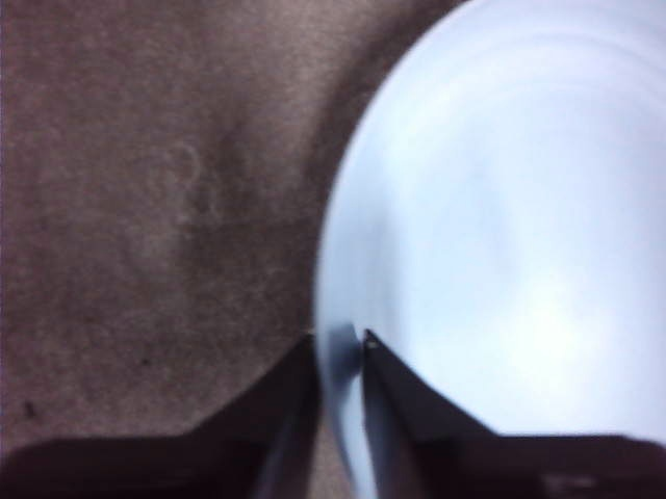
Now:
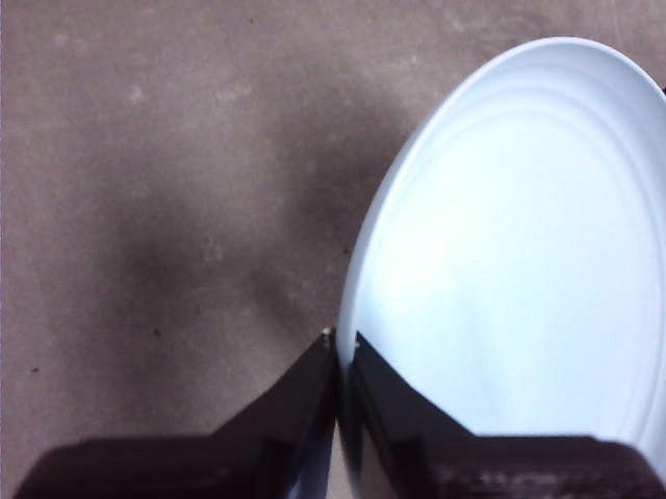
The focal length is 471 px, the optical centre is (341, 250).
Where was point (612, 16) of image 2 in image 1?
out of view
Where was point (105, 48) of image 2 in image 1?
out of view
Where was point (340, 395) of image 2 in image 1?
on the gripper
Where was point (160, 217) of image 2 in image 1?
[65, 74]
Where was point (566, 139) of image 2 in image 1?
out of view
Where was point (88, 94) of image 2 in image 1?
out of view
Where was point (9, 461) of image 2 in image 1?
out of view
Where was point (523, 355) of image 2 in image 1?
out of view
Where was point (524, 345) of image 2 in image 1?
out of view
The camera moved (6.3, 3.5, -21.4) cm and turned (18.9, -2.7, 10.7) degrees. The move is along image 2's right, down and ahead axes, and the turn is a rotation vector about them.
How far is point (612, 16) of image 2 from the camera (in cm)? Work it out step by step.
In image 1: out of view, so can't triangulate
Depth ≈ 55.6 cm
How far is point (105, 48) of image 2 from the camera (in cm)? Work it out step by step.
In image 1: out of view, so can't triangulate
Depth ≈ 40.0 cm
